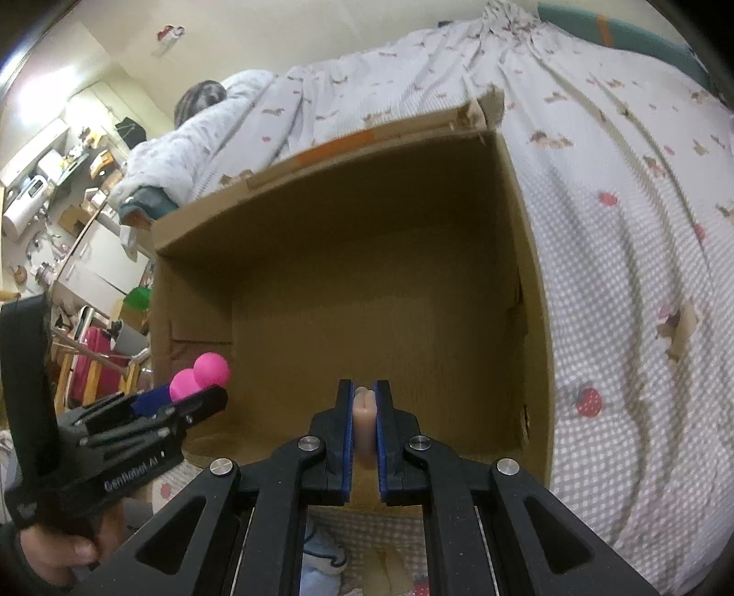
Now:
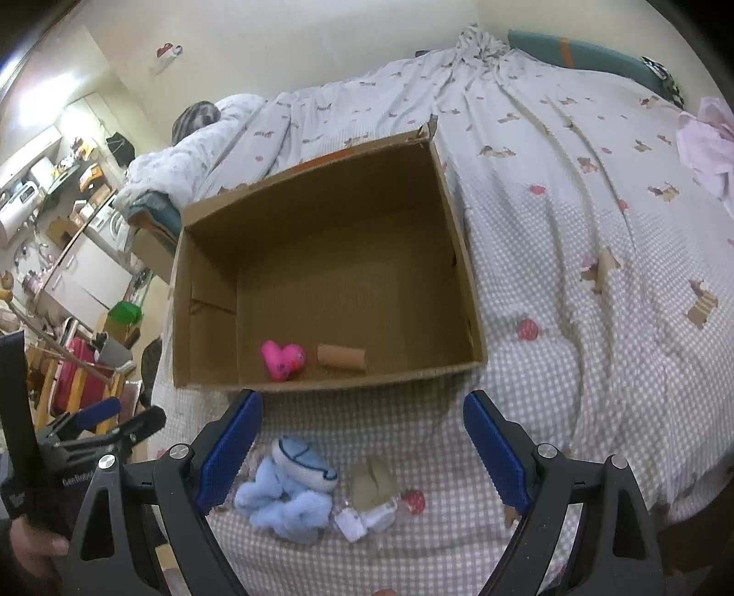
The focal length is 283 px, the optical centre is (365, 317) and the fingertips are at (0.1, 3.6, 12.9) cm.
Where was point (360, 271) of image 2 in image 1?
[384, 305]
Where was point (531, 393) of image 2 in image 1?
[581, 497]
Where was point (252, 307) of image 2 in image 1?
[251, 339]
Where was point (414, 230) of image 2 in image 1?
[459, 251]
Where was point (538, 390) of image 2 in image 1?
[589, 493]
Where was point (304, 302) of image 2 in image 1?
[311, 343]
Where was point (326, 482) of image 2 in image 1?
[334, 568]
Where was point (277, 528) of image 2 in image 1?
out of view
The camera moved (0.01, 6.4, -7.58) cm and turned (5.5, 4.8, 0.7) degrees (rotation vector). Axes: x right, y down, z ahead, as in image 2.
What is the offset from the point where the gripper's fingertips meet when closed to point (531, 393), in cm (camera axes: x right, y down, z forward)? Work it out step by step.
Match in image 1: (581, 497)
Lens distortion: too large to triangulate
Depth ≈ 18.8 cm
Right of the camera ≈ 13.0 cm
Down from the camera ≈ 5.9 cm
Offset = (right, down, depth) - fingertips = (13.0, 5.9, 18.8) - (0.1, 3.6, 12.9) = (12.9, 2.3, 5.9) cm
Between the fingers? no
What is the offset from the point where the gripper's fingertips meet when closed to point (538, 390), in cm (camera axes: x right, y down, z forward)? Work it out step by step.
Match in image 1: (589, 493)
Lens distortion: too large to triangulate
Depth ≈ 18.6 cm
Right of the camera ≈ 13.6 cm
Down from the camera ≈ 5.7 cm
Offset = (right, down, depth) - fingertips = (13.6, 5.7, 18.6) - (0.1, 3.6, 12.9) = (13.5, 2.1, 5.7) cm
Between the fingers? no
